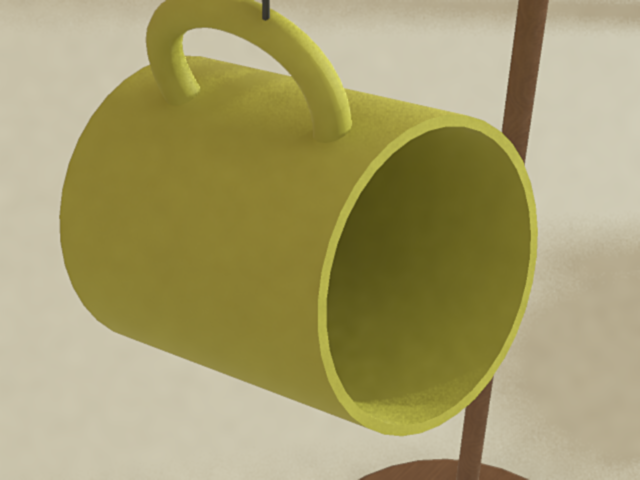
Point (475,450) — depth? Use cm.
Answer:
80.2 centimetres
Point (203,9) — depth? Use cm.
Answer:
49.8 centimetres
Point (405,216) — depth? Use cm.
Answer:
56.9 centimetres
